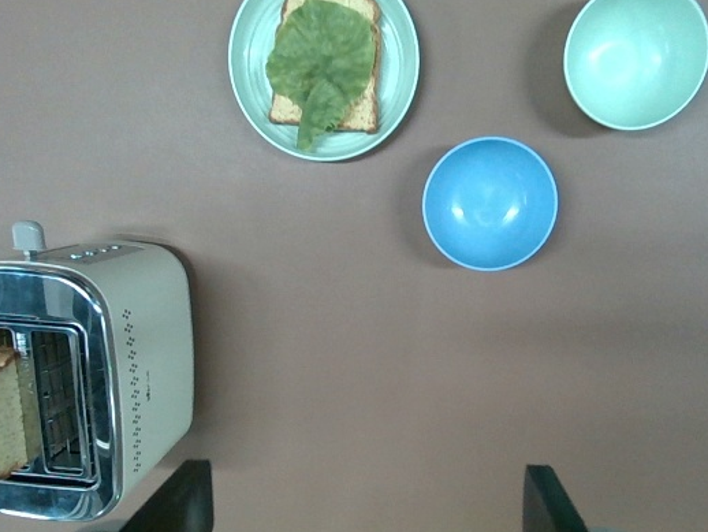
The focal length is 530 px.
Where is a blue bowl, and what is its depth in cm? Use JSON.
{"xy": [489, 197], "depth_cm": 56.7}
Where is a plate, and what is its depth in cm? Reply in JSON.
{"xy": [253, 33], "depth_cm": 54.8}
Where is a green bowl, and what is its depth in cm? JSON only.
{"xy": [638, 40], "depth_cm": 53.0}
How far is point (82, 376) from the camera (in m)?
0.47
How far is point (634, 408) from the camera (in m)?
0.63
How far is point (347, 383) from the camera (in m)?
0.64
